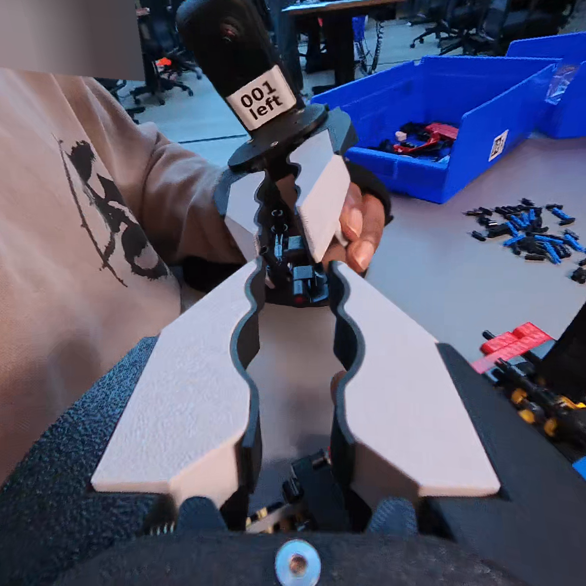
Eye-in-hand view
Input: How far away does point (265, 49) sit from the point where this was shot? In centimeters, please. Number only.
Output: 23
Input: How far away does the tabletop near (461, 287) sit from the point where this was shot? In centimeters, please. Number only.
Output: 34
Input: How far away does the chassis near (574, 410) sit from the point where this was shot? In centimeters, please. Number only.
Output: 18
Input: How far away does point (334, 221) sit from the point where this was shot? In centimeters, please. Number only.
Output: 17
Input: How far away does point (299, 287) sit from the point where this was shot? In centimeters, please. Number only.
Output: 15
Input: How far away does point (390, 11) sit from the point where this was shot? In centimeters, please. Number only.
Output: 266
